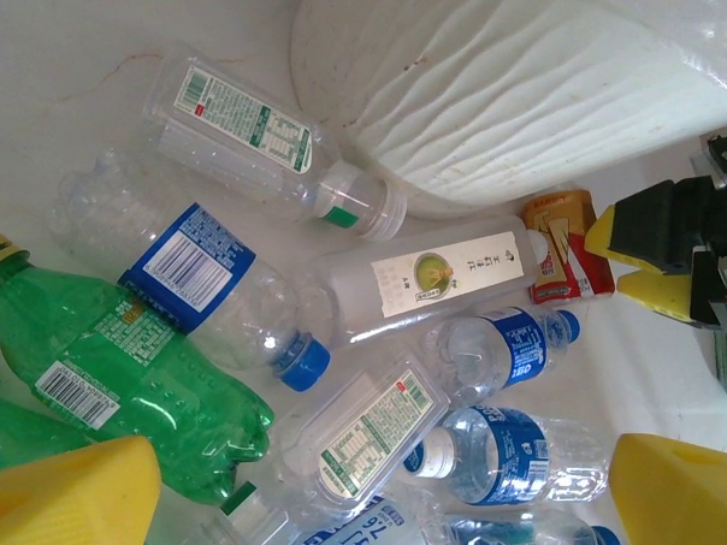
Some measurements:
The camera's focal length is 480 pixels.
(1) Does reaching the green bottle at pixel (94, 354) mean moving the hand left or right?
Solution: Should be left.
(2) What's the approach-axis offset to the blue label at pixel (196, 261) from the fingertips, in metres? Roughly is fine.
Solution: Looks like 0.14 m.
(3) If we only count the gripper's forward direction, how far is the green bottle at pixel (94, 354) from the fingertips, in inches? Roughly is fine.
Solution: The green bottle at pixel (94, 354) is 4 in ahead.
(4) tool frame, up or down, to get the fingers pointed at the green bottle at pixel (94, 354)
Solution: To aim directly at the green bottle at pixel (94, 354), the end effector must shift, in its own frame, down.
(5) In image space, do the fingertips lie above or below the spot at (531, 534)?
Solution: The fingertips appear above the spot at (531, 534) in the image.
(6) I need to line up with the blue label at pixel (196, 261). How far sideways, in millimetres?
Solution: Looks like 87 mm left.
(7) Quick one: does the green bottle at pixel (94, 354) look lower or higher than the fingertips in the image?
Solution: The green bottle at pixel (94, 354) is higher in the image.
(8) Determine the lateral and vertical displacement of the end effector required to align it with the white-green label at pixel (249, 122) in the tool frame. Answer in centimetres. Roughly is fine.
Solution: Aligning the claw with the white-green label at pixel (249, 122) in the end effector's frame takes 7 cm left and 4 cm up.
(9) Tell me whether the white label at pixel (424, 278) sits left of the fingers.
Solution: No.
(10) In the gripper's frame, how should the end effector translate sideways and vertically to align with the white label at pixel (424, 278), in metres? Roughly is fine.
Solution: Aligning the claw with the white label at pixel (424, 278) in the tool frame takes 0.03 m right and 0.05 m down.
